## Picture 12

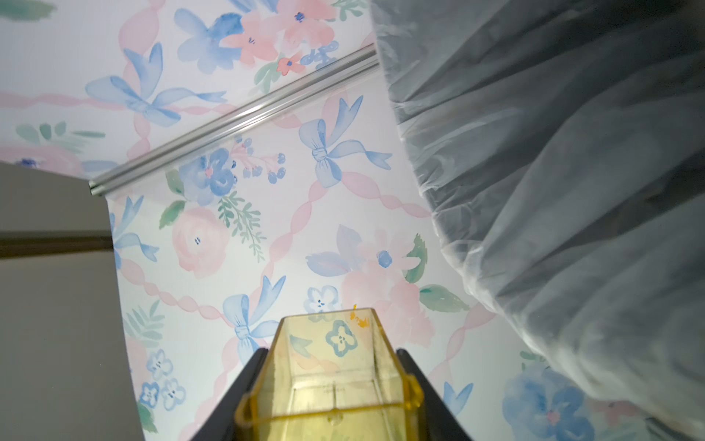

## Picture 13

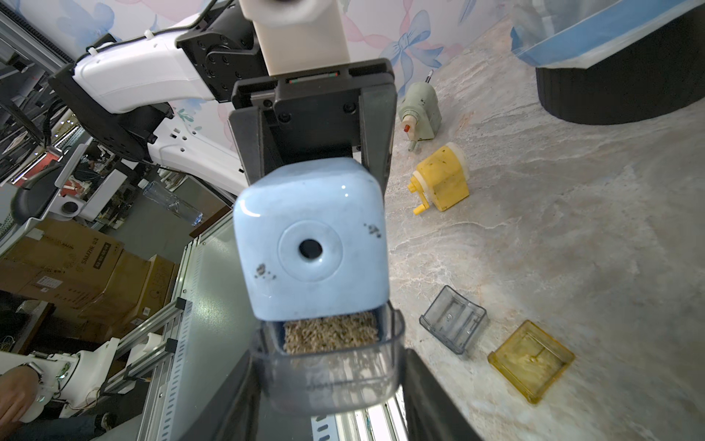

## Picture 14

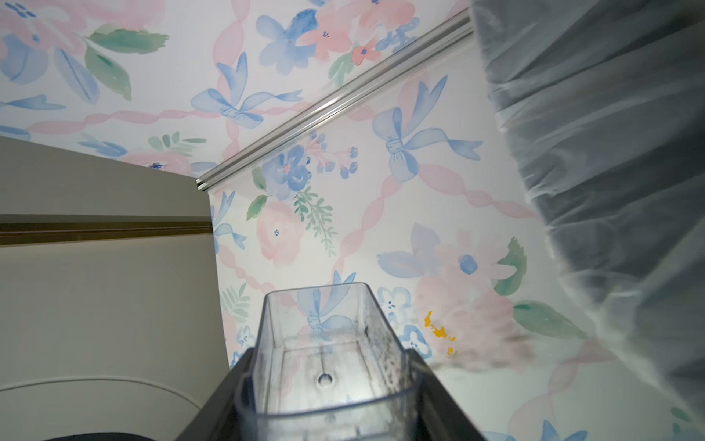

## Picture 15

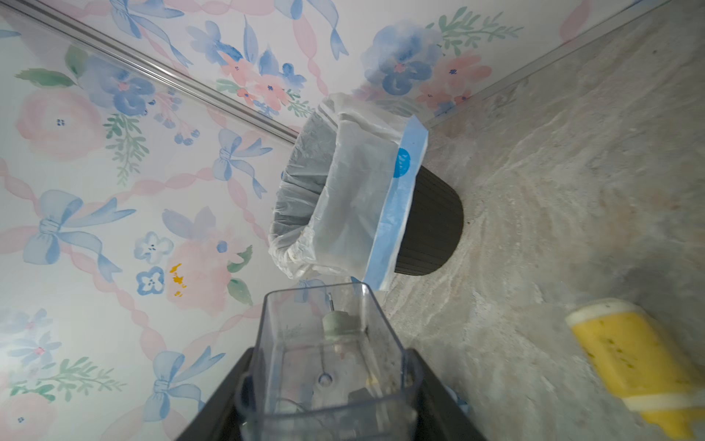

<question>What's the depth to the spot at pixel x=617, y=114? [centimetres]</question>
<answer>29.3</answer>
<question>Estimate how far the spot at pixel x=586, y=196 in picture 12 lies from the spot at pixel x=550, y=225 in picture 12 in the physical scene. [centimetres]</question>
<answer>2.3</answer>
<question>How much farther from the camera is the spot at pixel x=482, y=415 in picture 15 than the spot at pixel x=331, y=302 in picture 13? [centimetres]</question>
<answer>23.8</answer>
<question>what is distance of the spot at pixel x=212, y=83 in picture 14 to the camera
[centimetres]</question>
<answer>41.8</answer>
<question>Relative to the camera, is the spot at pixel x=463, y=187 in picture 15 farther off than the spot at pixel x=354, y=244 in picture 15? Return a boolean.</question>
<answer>True</answer>
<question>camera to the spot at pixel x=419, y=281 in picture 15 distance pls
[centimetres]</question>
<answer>47.6</answer>
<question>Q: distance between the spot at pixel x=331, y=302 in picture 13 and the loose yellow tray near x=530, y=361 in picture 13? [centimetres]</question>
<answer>29.3</answer>
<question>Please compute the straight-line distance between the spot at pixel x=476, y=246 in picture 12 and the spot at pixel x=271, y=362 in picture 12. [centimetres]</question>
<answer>13.5</answer>
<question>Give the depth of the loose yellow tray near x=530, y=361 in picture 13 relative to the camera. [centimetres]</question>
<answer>26.1</answer>
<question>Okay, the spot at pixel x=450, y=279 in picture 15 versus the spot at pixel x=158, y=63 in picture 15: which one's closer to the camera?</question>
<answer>spot at pixel x=450, y=279 in picture 15</answer>
